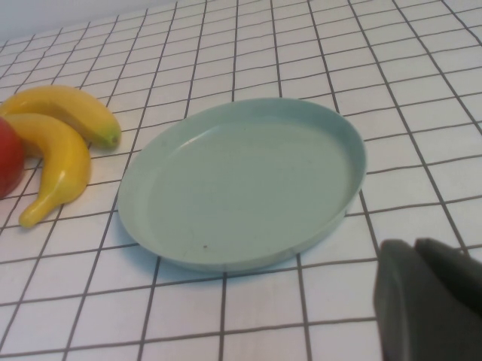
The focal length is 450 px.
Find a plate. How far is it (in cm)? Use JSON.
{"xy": [246, 182], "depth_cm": 34.3}
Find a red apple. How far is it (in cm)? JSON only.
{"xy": [13, 163], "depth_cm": 39.9}
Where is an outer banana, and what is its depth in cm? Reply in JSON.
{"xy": [44, 134], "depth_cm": 40.1}
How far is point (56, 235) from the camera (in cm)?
34.7
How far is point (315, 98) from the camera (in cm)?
41.6
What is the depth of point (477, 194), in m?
0.292
